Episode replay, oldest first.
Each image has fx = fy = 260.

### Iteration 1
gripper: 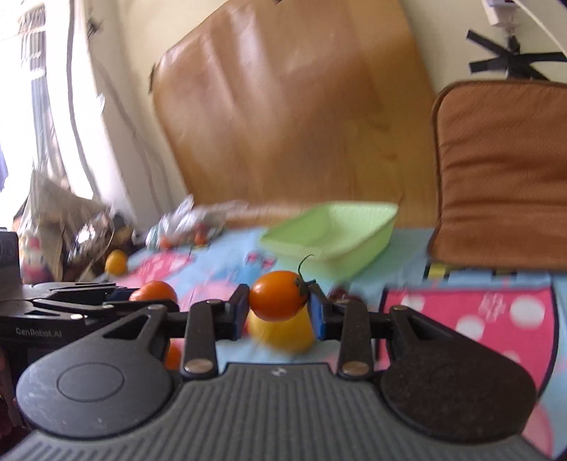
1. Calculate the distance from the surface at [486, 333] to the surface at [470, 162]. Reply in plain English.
The surface at [486, 333] and the surface at [470, 162] are 27.6 cm apart.
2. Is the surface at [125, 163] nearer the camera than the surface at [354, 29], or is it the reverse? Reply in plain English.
Depth-wise, of the surface at [125, 163] and the surface at [354, 29], the nearer is the surface at [354, 29].

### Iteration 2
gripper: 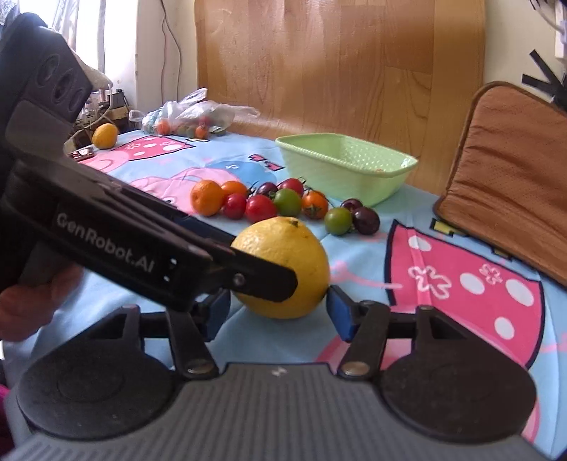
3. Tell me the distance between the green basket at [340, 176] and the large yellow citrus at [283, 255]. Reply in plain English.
Going straight from the green basket at [340, 176] to the large yellow citrus at [283, 255] covers 18.4 cm.
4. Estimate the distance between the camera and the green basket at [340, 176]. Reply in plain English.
The green basket at [340, 176] lies at roughly 29.7 cm from the camera.
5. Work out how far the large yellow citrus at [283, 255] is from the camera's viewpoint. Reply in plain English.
Looking through the camera, the large yellow citrus at [283, 255] is about 14.3 cm away.

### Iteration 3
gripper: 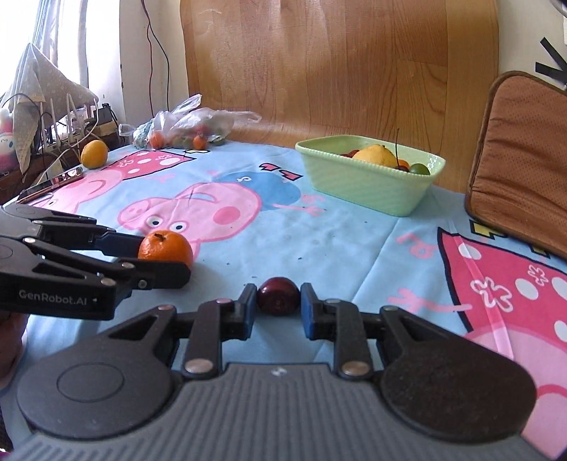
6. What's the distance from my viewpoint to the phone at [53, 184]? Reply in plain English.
The camera is separated from the phone at [53, 184] by 37.2 cm.
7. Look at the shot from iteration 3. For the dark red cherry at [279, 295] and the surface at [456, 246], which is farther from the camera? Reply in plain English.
Seen from the camera, of the dark red cherry at [279, 295] and the surface at [456, 246] the further one is the surface at [456, 246].
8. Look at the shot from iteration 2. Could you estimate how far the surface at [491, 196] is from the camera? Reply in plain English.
From where the picture was taken, the surface at [491, 196] is about 34.2 cm away.
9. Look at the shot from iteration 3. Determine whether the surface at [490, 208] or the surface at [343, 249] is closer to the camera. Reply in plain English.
In the comparison between the surface at [490, 208] and the surface at [343, 249], the closer to the camera is the surface at [343, 249].
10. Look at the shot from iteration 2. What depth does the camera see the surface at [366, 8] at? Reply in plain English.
The surface at [366, 8] appears at a camera distance of 33.4 cm.
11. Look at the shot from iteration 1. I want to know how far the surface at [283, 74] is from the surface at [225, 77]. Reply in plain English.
The distance of the surface at [283, 74] from the surface at [225, 77] is about 16.9 cm.
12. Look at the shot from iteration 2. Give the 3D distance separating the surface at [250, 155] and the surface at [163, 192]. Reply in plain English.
In the real scene, the surface at [250, 155] and the surface at [163, 192] are separated by 19.1 cm, point to point.
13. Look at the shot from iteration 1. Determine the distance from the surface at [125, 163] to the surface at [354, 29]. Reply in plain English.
The 3D distance between the surface at [125, 163] and the surface at [354, 29] comes to 83.2 cm.
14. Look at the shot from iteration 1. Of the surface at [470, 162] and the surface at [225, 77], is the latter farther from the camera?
yes
